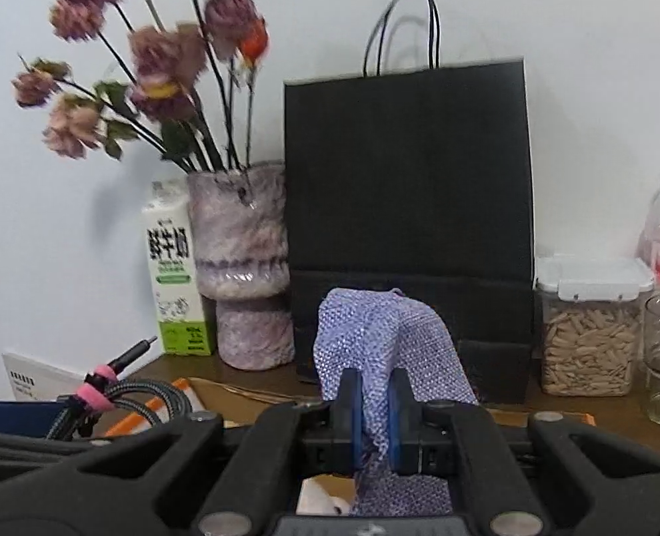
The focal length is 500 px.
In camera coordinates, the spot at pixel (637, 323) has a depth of 15.8 inches.
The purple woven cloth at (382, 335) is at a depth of 6.2 inches.
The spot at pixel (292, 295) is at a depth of 21.3 inches.
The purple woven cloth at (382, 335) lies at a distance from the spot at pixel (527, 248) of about 12.1 inches.
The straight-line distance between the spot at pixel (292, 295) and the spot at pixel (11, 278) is 33.5 inches.
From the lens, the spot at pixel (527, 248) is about 16.4 inches away.
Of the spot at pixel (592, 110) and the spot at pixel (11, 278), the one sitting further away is the spot at pixel (11, 278).
